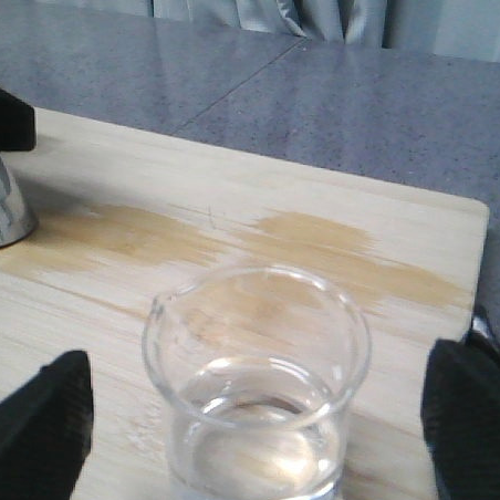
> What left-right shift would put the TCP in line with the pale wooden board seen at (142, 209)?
5.8 centimetres to the left
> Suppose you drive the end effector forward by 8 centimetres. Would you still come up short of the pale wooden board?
yes
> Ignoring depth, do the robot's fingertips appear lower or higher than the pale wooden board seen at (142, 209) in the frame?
lower
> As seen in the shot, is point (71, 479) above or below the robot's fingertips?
below
